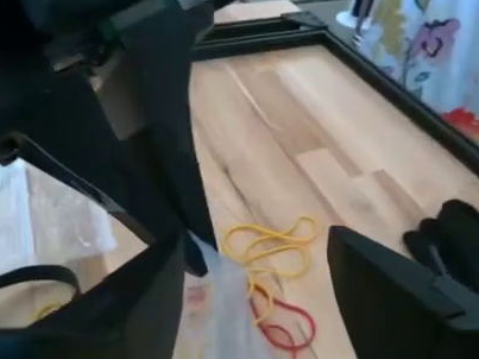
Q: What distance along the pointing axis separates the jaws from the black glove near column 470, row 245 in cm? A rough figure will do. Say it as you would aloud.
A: Nineteen centimetres.
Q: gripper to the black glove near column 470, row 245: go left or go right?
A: Right.
